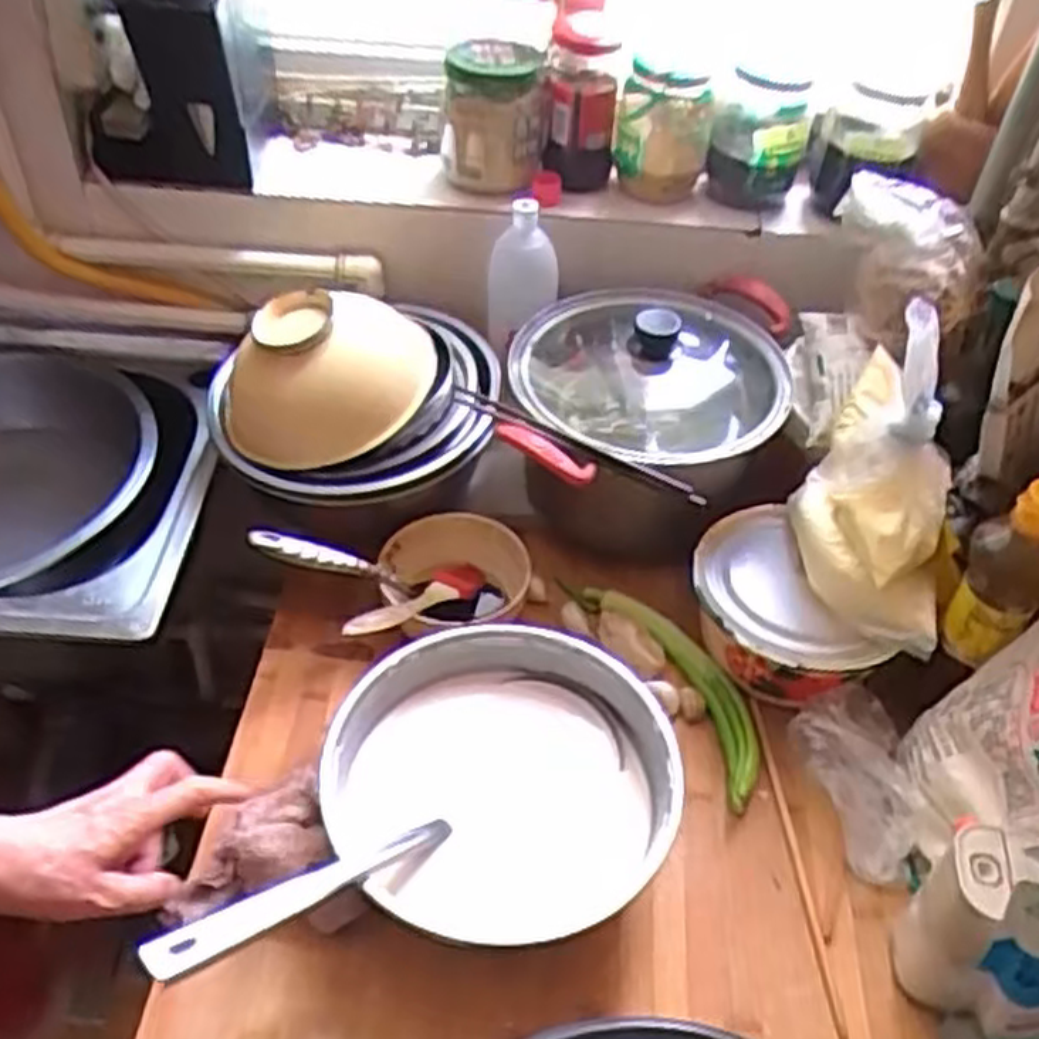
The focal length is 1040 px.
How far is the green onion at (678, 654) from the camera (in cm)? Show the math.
Edges: (557, 580), (737, 815)
True size ≈ 22.9 cm
Apparent size = sqrt((737 - 557)^2 + (815 - 580)^2) = 296 px
Depth = focal length * true size / apparent size = 1040 * 22.9 / 296 = 80.5 cm
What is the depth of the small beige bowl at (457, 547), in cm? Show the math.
Edges: (376, 562), (531, 562)
True size ≈ 12.4 cm
Apparent size = 531 - 376 = 155 px
Depth = focal length * true size / apparent size = 1040 * 12.4 / 155 = 83.2 cm
